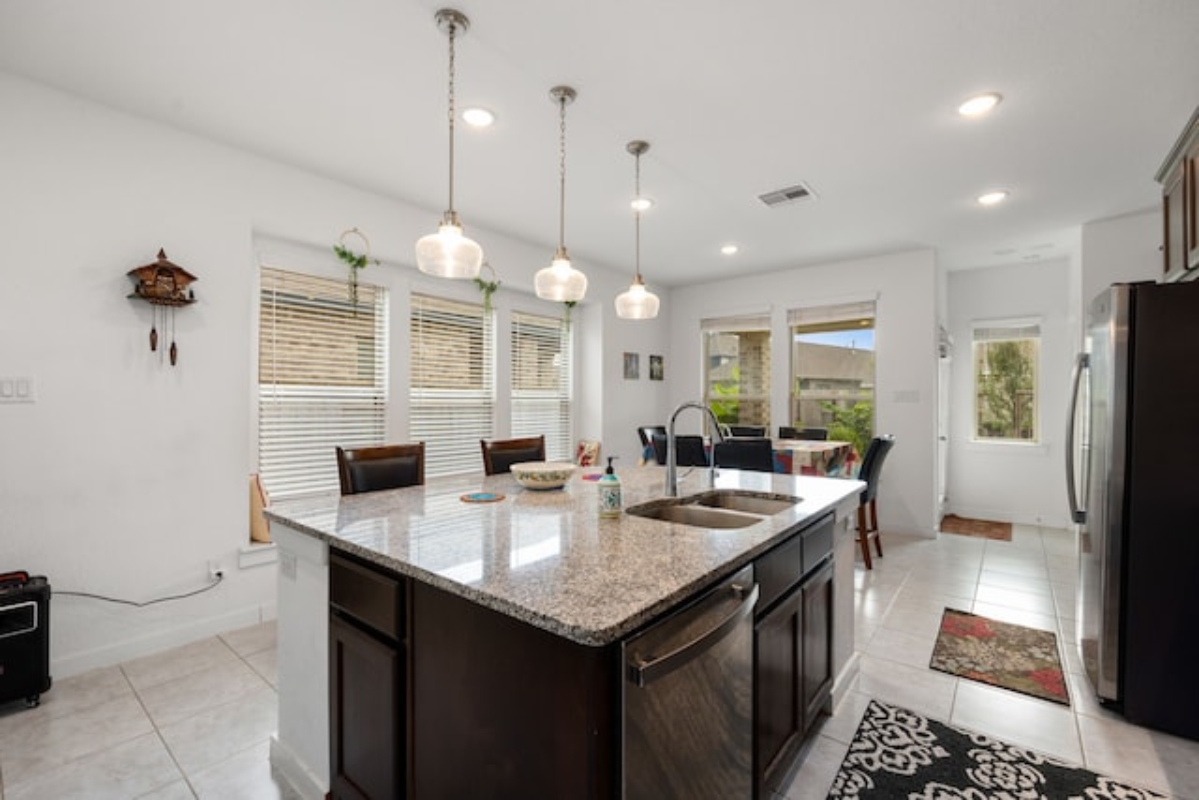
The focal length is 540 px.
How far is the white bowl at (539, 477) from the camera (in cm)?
230.9
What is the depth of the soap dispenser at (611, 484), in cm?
175.0
